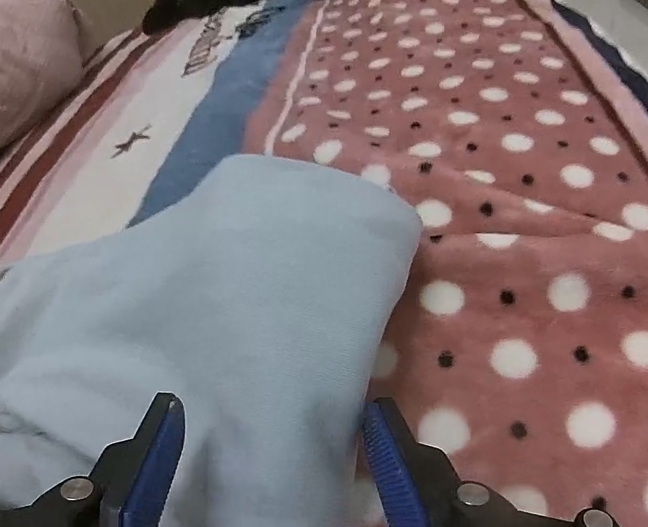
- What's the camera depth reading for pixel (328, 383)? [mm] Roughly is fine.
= 124
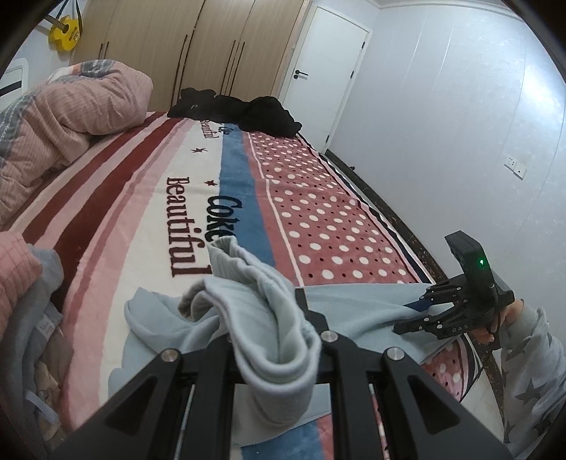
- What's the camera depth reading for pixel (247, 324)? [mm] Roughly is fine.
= 78
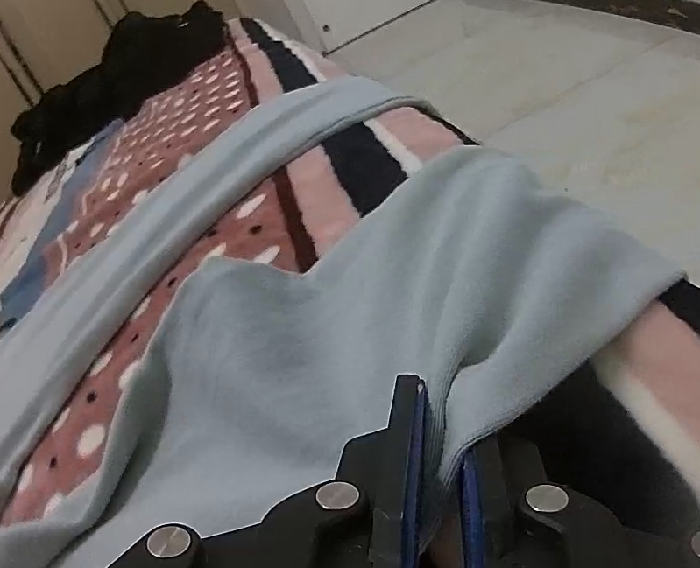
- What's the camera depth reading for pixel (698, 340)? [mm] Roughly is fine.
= 138
